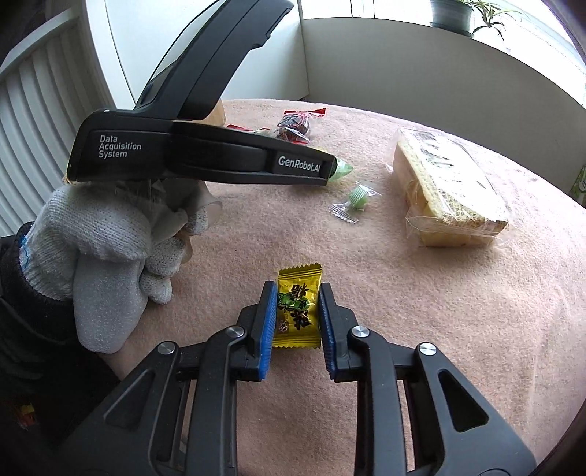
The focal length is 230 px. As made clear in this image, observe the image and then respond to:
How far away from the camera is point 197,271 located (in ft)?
0.488

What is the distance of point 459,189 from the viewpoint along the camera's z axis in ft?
0.408

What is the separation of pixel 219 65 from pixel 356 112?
287 mm

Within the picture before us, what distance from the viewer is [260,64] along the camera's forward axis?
51.3cm

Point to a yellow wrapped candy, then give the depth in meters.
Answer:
(297, 311), 0.108 meters

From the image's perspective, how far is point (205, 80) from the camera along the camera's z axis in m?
0.063

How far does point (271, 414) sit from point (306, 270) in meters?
0.083

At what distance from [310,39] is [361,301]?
2.792 feet

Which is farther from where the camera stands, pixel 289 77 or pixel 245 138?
pixel 289 77

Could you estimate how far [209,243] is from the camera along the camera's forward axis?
16.5 centimetres

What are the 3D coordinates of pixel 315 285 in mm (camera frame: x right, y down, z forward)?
(11, 28, 116)

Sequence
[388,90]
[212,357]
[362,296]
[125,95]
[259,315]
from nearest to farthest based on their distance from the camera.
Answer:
[212,357]
[259,315]
[362,296]
[125,95]
[388,90]

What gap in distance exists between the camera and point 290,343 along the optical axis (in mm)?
101

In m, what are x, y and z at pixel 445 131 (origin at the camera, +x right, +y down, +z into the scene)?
(0.503, -0.331, 0.569)

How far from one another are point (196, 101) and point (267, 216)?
0.116 m

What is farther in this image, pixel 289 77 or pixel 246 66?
pixel 289 77

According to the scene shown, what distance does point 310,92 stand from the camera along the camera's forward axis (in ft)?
2.479

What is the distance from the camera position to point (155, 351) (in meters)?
0.060
